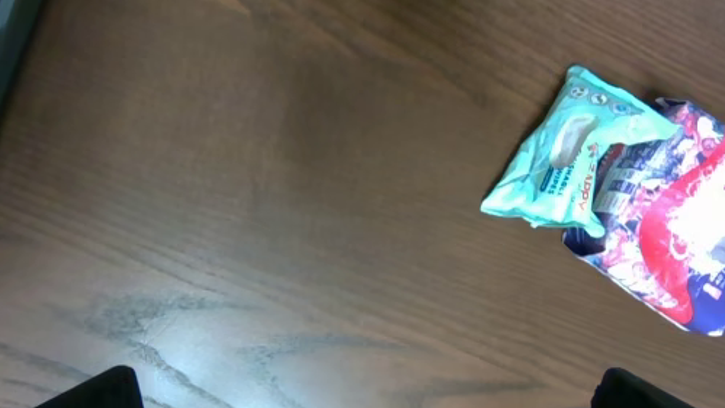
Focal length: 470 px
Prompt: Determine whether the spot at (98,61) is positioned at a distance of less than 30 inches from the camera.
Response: Yes.

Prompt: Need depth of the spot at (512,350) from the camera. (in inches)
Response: 13.6

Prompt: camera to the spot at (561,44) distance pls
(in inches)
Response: 14.0

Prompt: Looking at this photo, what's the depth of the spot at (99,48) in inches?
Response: 11.9

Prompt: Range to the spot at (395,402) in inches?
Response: 13.0

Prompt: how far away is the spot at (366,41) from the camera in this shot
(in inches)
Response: 13.1

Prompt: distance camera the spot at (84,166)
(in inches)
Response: 11.8

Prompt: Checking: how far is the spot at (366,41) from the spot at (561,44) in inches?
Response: 5.8

